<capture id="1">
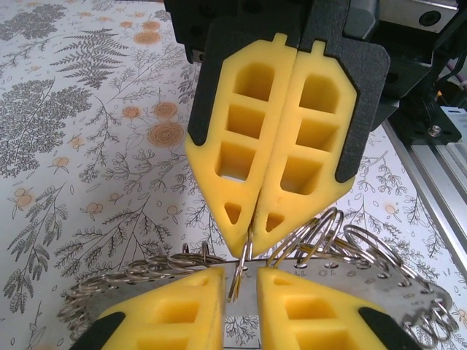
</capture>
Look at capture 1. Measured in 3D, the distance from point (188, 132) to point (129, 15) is 50 centimeters.
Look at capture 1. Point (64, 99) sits 33 centimeters from the camera.
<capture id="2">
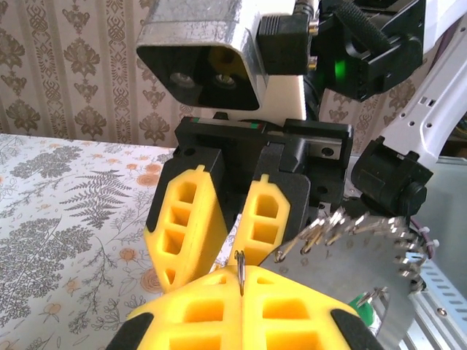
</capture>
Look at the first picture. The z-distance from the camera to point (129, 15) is 48 centimeters.
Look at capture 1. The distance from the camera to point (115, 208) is 25 centimeters.
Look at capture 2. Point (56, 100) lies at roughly 61 centimeters from the camera.
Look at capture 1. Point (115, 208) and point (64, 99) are 18 centimeters apart.
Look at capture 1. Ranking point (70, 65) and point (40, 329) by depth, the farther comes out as point (70, 65).
